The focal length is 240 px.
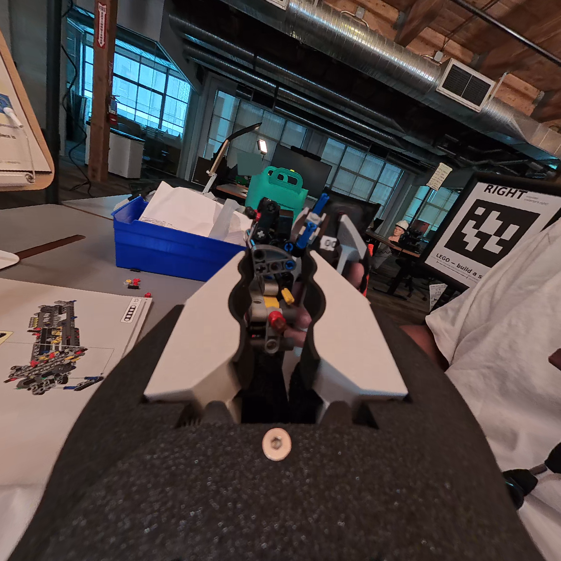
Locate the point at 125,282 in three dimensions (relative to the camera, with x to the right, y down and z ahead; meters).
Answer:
(-0.271, 0.003, 0.412)

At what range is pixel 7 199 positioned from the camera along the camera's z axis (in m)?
2.14

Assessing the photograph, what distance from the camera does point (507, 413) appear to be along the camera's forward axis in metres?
0.27

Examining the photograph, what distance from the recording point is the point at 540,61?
287.5 centimetres

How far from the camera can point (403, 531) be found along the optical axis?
3.9cm

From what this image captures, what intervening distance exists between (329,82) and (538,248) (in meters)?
5.62

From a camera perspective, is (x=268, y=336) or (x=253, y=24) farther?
(x=253, y=24)

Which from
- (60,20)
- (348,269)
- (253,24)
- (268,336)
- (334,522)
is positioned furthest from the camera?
(253,24)

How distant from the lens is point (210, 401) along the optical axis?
0.06 meters

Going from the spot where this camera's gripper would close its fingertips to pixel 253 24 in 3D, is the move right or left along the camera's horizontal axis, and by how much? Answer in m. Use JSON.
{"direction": "left", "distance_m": 0.453}

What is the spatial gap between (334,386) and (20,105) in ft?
1.78

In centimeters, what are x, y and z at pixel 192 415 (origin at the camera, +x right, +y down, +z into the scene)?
(-2.3, 3.5, 6.2)

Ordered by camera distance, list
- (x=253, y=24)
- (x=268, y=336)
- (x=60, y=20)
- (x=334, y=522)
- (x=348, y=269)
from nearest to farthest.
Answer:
(x=334, y=522) < (x=268, y=336) < (x=348, y=269) < (x=60, y=20) < (x=253, y=24)

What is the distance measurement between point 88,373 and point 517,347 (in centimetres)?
48.6

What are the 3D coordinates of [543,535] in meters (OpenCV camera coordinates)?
(0.237, 0.229, 0.212)

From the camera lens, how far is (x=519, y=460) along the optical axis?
24.1 centimetres

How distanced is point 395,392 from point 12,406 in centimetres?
30.0

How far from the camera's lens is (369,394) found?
0.207 feet

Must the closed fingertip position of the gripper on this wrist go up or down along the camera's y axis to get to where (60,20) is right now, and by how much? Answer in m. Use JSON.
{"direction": "up", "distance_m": 0.528}

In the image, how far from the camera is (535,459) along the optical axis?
9.17 inches

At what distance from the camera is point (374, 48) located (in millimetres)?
2776

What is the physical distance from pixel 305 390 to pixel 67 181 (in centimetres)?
430.6

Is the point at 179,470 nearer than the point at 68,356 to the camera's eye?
Yes

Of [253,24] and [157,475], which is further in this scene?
[253,24]

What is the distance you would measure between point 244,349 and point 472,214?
0.84 m

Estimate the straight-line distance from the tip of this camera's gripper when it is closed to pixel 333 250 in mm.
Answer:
91

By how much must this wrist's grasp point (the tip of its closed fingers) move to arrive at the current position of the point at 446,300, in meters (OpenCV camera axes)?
(0.555, 0.081, 0.636)
